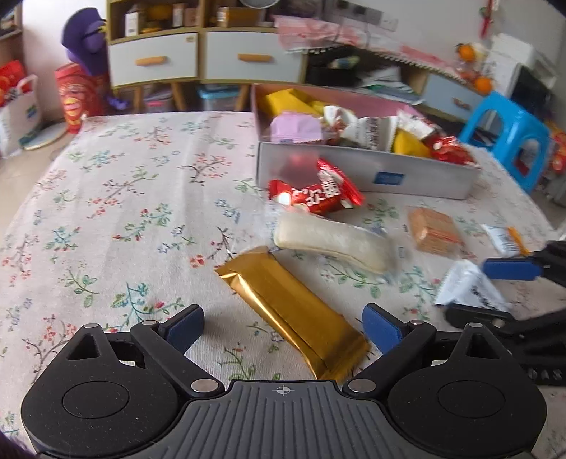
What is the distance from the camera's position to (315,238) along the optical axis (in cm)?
17.6

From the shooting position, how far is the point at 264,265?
169mm

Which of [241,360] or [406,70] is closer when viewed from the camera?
[241,360]

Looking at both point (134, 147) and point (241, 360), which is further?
point (134, 147)

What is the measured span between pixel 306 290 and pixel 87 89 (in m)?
1.295

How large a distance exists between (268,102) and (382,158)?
0.564ft

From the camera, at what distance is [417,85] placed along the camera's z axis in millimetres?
965

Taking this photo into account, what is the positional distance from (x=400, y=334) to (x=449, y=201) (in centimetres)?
23.9

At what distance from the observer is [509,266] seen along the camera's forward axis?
0.162m

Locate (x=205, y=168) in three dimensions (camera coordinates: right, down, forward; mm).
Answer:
(-77, -62, 256)

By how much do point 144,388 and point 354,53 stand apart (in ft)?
3.671

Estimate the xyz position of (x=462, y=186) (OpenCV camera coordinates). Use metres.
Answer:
(0.207, -0.053, 0.258)

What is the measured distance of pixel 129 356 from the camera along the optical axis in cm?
7.9

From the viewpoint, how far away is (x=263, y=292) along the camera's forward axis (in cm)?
15.6

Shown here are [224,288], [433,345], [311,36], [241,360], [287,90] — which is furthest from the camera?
[311,36]

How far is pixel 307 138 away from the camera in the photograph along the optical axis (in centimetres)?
19.8

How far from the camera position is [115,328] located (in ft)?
0.442
